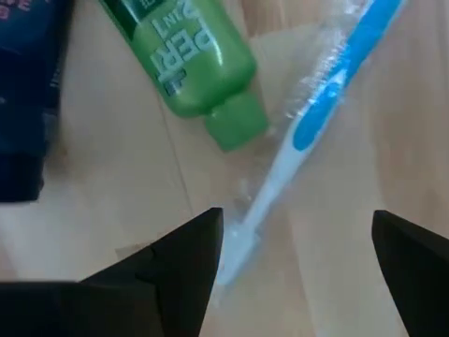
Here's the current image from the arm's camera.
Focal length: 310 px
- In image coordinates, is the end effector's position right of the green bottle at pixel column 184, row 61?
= Yes
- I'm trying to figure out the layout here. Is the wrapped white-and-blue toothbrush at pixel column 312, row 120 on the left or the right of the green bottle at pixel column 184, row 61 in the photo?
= right
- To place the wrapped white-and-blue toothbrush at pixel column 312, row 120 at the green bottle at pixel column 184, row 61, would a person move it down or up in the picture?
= up
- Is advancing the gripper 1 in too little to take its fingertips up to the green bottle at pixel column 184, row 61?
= No
